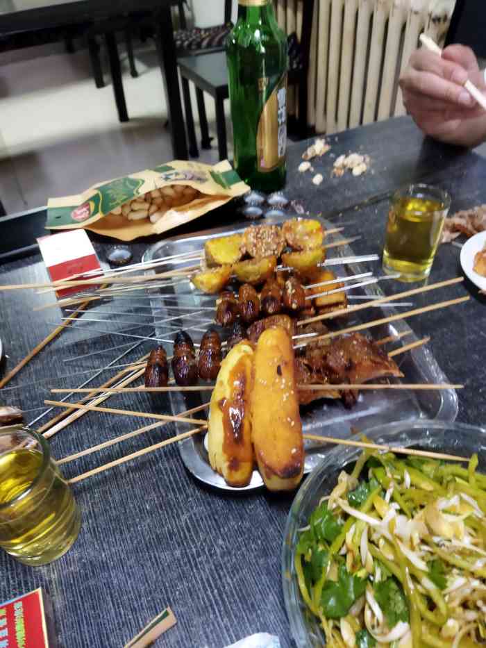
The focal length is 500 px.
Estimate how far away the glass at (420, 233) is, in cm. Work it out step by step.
Edge pixels: (425, 185), (399, 279)
True span ~ 10.3 cm
Apparent span = sqrt((425 - 399)**2 + (279 - 185)**2) = 98 px
Depth = focal length * true span / apparent span = 500 * 10.3 / 98 = 52.6 cm
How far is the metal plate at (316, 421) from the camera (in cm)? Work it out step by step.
Edge pixels: (177, 447), (436, 359)
True span ~ 26.8 cm
Apparent span = sqrt((436 - 177)**2 + (447 - 359)**2) = 274 px
Depth = focal length * true span / apparent span = 500 * 26.8 / 274 = 48.9 cm
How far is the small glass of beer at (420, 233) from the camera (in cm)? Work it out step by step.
Edge pixels: (425, 185), (399, 279)
True span ~ 10.3 cm
Apparent span = sqrt((425 - 399)**2 + (279 - 185)**2) = 98 px
Depth = focal length * true span / apparent span = 500 * 10.3 / 98 = 52.6 cm
